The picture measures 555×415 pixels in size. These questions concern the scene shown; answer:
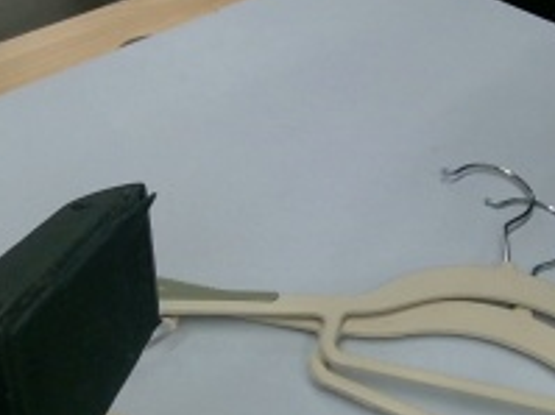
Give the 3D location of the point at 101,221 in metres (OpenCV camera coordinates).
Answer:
(-0.023, 0.002, 0.084)

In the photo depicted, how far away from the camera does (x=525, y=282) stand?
27.9 centimetres

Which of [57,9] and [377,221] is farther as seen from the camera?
[57,9]

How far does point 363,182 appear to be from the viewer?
336 millimetres

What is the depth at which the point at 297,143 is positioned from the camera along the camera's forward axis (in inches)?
14.15

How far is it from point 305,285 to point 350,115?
13.7 centimetres

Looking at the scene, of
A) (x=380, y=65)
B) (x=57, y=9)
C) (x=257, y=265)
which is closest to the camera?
(x=257, y=265)

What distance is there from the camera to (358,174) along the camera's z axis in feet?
1.119

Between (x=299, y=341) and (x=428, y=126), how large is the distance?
6.86 inches

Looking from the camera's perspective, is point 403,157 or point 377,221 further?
point 403,157

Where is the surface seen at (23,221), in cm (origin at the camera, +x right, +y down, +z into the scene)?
(-12.4, 0.6, 31.6)

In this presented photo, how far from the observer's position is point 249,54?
0.428 metres

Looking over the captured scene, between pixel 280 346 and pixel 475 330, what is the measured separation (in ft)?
0.282

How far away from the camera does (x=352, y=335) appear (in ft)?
0.867

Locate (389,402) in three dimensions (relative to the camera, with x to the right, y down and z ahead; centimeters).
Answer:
(4.5, 7.7, 24.0)

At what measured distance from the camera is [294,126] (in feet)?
1.217

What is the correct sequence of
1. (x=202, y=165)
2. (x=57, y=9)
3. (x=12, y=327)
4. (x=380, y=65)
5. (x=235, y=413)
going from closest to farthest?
(x=12, y=327) → (x=235, y=413) → (x=202, y=165) → (x=380, y=65) → (x=57, y=9)

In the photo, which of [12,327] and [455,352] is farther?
[455,352]

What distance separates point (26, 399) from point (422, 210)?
27.4cm

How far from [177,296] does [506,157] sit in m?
0.206

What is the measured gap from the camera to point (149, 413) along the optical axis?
24.3 centimetres

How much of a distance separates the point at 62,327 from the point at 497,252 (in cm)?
26.3

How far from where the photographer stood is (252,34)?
44.7 centimetres
